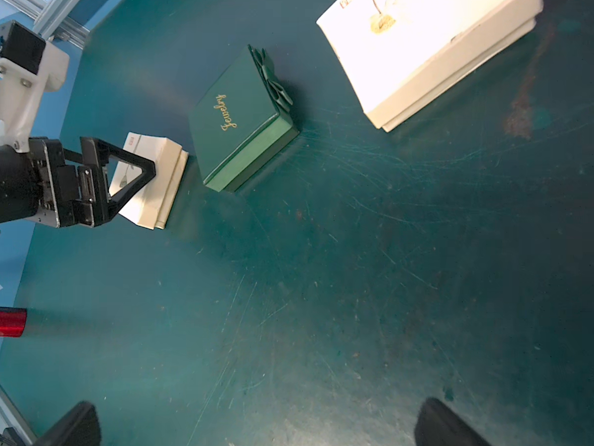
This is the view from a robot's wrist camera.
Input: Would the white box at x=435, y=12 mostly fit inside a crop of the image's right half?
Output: yes
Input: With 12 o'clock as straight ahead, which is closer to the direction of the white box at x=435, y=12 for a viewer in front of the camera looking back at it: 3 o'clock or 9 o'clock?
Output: 9 o'clock
